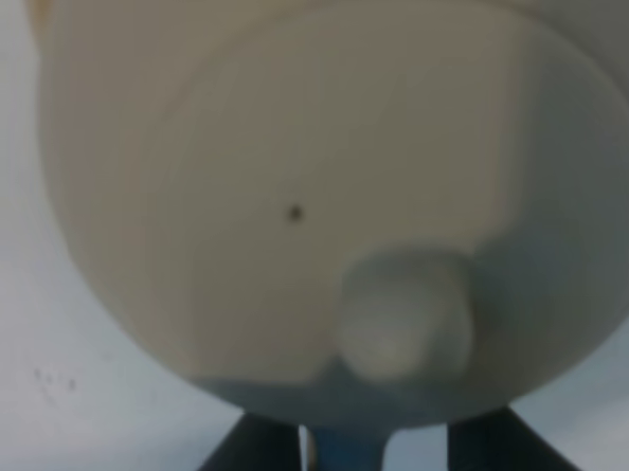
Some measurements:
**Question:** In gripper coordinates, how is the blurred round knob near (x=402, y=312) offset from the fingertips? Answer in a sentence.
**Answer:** The blurred round knob near (x=402, y=312) is 2 mm right, 41 mm up and 37 mm back.

